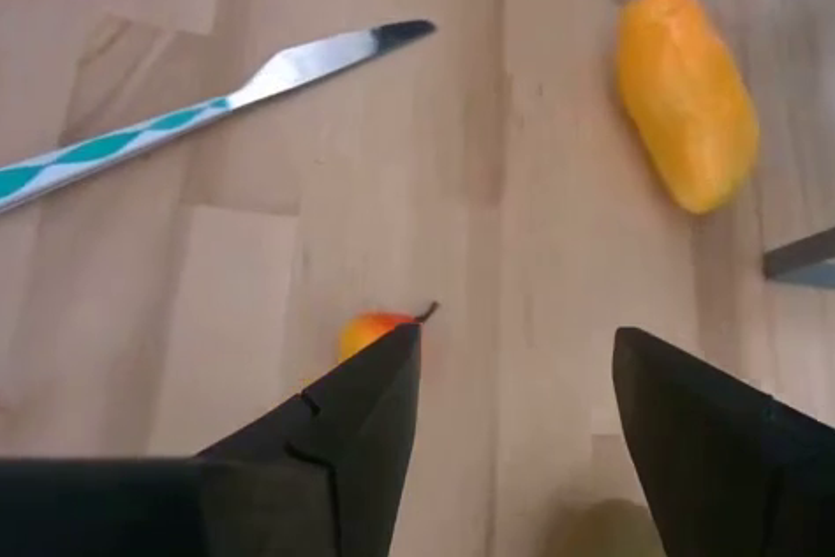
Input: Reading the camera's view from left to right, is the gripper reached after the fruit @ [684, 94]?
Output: no
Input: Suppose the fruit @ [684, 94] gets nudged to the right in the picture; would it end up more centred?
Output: no
